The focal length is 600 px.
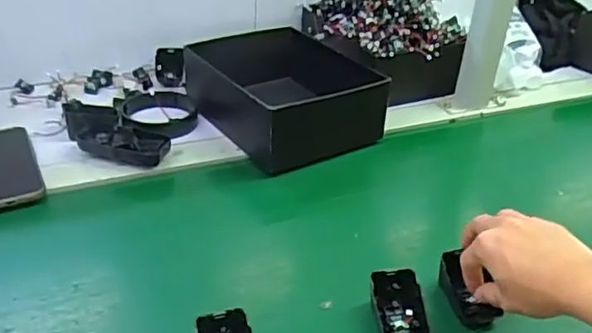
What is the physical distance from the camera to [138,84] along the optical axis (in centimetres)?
88.6

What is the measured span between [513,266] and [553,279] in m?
0.033

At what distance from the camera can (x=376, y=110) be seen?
774mm

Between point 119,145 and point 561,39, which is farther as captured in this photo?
point 561,39

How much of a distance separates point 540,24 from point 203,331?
865 millimetres

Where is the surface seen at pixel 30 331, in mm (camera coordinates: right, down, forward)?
(-225, 140, 510)

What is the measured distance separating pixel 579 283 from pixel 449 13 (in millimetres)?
625

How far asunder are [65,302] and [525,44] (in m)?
0.823

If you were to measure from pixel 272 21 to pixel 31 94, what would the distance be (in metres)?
0.394

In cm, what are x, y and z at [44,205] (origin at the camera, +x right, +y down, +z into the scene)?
(-28.4, 4.4, 68.1)

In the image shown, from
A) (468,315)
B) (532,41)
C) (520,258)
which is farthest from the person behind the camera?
(532,41)

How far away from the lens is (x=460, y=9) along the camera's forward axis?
0.941 m

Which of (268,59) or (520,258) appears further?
(268,59)

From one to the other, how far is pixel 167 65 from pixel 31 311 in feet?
1.568

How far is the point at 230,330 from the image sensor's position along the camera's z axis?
0.485m

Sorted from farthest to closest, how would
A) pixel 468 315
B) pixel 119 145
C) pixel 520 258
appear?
pixel 119 145 > pixel 468 315 > pixel 520 258

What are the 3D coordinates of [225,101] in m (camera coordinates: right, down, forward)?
(-0.089, -0.082, 0.763)

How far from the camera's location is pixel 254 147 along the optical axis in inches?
29.06

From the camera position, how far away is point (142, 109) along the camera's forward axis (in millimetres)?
792

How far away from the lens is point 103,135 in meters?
0.746

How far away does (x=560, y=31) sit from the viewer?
3.520ft

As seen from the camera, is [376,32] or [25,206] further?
[376,32]

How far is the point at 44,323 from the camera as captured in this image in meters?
0.517
